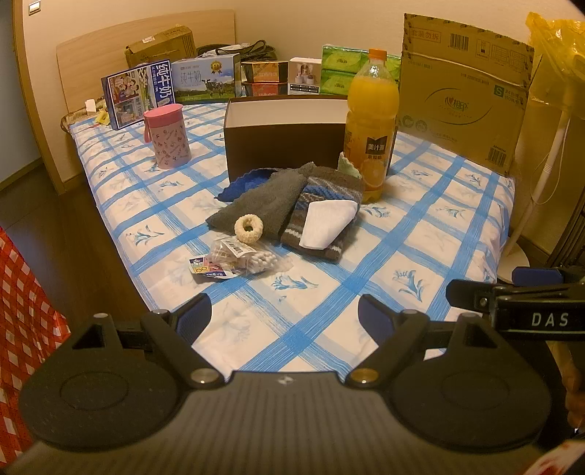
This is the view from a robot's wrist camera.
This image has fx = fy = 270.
**If a scanner read this picture from top to bottom, which of the striped knit or the tall orange juice bottle at 372,96 would get scanned last?**
The striped knit.

**Suppose the tall orange juice bottle at 372,96 is pushed on its right side, camera view. Does it slide toward the pink canister?**
Yes.

**Seen from the camera, does reaching the pink canister from its left put the hand between the tall orange juice bottle at 372,96 and the pink canister?**
No.

